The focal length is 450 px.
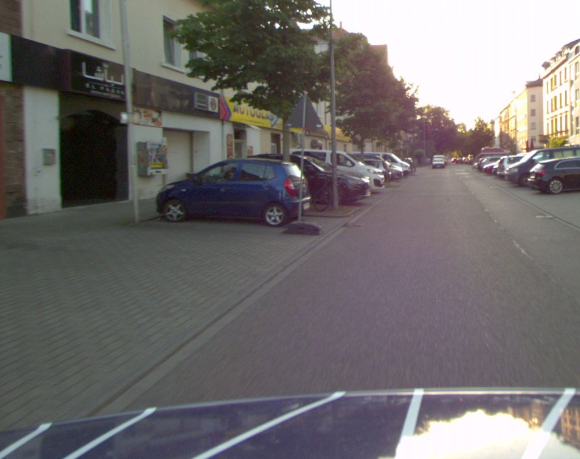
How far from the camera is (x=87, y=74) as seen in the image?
12.9 m

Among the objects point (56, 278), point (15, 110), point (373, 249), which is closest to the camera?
point (56, 278)

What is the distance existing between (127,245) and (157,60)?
28.8ft

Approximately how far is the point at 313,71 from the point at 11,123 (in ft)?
23.4

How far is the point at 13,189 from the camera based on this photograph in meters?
11.9

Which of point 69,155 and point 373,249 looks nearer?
point 373,249

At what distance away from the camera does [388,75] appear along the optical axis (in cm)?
2406

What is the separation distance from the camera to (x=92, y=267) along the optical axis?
26.0 feet

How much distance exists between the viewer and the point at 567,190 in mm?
15458

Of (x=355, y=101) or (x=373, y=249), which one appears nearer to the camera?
(x=373, y=249)

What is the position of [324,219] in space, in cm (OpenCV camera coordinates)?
(103, -27, 1244)

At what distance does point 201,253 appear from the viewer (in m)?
8.72

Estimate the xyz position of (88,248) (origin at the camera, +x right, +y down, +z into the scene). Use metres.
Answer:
(-3.26, 0.25, 9.22)

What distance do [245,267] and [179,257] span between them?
4.44 feet

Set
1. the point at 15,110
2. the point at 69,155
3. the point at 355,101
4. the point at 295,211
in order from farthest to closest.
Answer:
the point at 355,101 → the point at 69,155 → the point at 15,110 → the point at 295,211

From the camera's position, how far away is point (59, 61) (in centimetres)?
1234

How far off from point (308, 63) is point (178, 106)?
6.58 m

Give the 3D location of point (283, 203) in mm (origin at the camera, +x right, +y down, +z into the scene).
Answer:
(-43, -603, 10587)

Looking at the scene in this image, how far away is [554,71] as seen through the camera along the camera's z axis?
58789mm

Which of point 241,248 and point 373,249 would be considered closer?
point 373,249

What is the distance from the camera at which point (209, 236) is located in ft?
33.6

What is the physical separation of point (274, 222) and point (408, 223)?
3417mm

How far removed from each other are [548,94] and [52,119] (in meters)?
72.2
